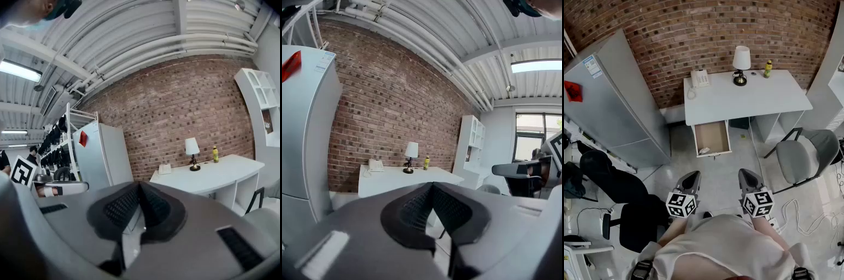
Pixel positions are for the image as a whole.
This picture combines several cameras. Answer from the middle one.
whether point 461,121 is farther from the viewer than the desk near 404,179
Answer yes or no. Yes
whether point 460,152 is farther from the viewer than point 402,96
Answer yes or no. Yes
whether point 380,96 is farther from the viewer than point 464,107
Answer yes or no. No
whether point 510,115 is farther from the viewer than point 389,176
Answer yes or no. Yes
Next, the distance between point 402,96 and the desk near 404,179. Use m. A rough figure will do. 1.1 metres
